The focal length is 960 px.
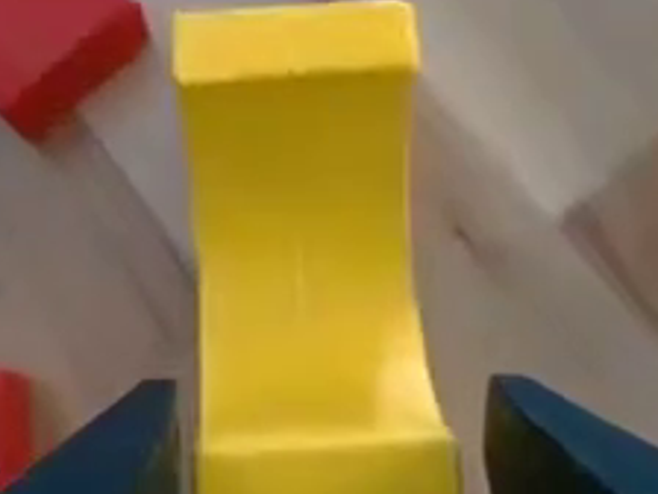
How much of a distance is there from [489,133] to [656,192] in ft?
0.083

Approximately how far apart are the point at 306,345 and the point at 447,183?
0.037m

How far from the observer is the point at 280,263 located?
12.2cm

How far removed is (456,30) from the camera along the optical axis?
0.477 feet

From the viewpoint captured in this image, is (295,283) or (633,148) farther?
(633,148)

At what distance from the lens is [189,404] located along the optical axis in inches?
5.18

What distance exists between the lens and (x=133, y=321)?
0.134 metres

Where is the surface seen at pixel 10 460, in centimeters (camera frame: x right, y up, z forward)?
(-4.1, -2.8, 12.0)

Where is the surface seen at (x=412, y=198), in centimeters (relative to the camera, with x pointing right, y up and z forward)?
(1.2, 0.7, 14.0)

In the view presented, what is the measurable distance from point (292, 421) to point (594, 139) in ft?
0.212

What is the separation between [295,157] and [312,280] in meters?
0.016

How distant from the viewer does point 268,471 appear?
10.6 cm

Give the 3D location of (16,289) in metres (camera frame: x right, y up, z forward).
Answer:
(-0.045, -0.006, 0.134)

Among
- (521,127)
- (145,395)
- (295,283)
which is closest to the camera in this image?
(145,395)

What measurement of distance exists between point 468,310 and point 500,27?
0.043 meters

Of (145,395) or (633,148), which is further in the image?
(633,148)

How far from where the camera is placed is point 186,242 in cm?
13.7

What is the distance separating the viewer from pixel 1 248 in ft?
0.445

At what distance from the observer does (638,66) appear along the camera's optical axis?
0.146 metres

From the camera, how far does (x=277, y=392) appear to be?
0.114 m

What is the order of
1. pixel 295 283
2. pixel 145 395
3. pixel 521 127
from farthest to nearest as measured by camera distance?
pixel 521 127 > pixel 295 283 > pixel 145 395

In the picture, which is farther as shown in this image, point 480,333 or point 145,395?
point 480,333
